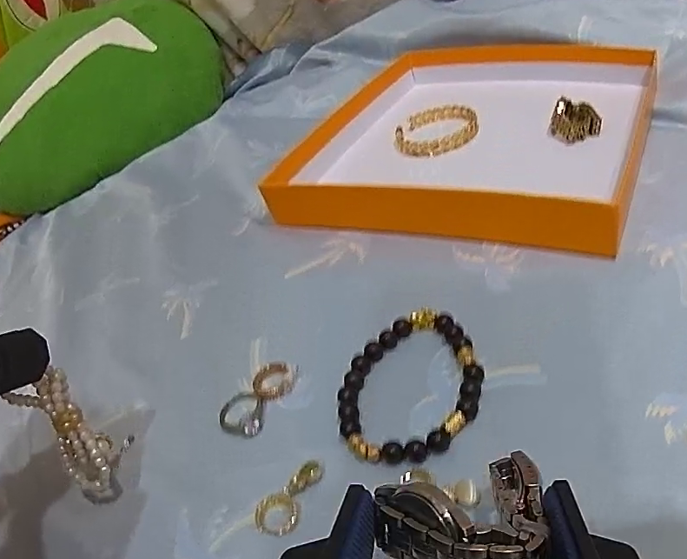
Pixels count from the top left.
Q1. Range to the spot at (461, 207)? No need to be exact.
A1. 0.25 metres

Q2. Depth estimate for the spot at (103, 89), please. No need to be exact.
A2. 0.56 metres

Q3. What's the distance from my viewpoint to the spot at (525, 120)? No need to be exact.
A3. 0.34 metres

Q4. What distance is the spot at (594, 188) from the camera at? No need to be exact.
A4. 0.27 metres

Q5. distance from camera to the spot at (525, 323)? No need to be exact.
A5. 0.21 metres

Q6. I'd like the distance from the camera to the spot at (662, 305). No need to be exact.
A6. 0.19 metres

